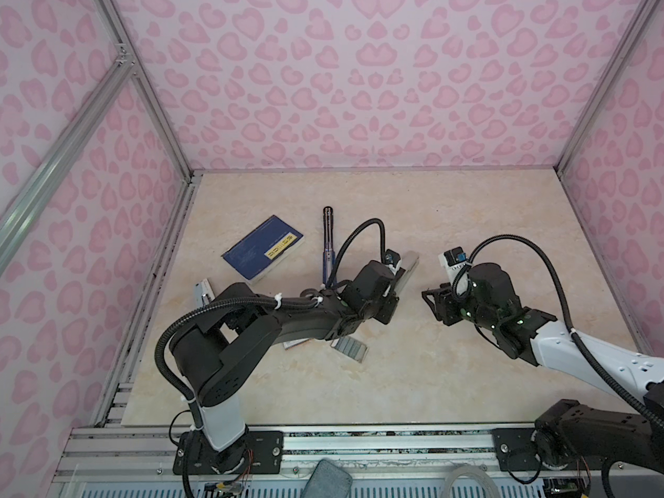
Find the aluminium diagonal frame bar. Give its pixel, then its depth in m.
(118, 75), 0.876 m
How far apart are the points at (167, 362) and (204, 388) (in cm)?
48.8
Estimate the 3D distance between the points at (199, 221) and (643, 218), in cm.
115.0
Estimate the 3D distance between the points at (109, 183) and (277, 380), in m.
0.587
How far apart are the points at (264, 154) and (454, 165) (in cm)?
60.1
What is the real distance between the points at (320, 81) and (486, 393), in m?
0.832
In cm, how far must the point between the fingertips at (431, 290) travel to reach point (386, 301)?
12.2
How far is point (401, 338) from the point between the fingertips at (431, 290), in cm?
13.0
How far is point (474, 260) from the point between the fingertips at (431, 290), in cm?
15.4
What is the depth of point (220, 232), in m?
1.083
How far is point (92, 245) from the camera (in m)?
0.845
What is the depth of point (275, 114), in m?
1.104
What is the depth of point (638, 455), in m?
0.510
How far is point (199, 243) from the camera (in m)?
1.062
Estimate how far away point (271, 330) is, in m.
0.480
